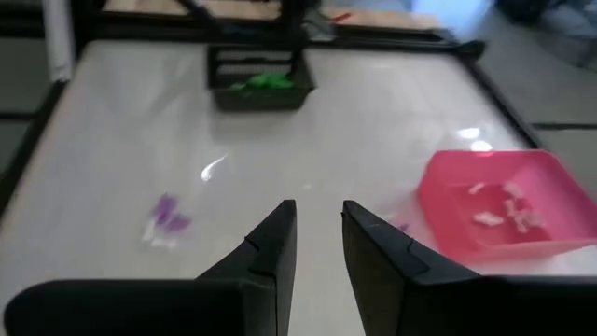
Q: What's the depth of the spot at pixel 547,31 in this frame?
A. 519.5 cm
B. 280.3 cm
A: B
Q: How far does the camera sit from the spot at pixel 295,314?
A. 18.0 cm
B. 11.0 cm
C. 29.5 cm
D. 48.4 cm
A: C
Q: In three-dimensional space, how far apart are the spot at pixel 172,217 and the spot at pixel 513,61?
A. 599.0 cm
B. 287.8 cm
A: B
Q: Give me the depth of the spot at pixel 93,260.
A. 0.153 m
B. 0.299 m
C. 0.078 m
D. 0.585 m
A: B
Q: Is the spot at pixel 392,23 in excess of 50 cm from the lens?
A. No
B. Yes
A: B
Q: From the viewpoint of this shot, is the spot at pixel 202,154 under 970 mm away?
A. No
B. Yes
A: B
